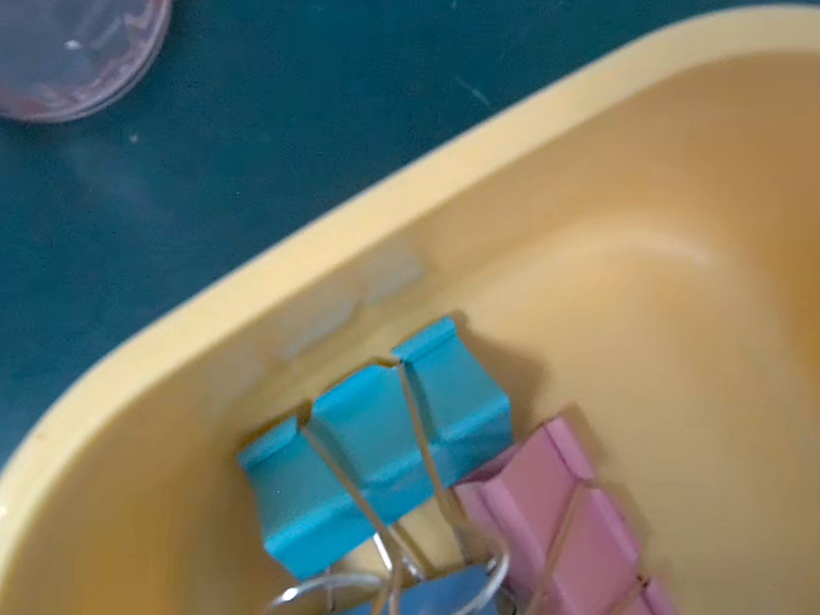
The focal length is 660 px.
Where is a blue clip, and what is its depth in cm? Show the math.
Location: (313, 521)
Opposite edges: (261, 523), (486, 373)
Apparent size = sqrt((486 - 261)^2 + (523 - 373)^2) = 270 px
True size: about 5.1 cm
Distance from the camera = focal length * true size / apparent size = 660 * 5.1 / 270 = 12.5 cm
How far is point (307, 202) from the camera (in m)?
0.147
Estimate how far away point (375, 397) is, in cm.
13.0
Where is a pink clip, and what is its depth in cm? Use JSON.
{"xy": [516, 496], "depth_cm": 12.6}
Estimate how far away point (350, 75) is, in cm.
14.9
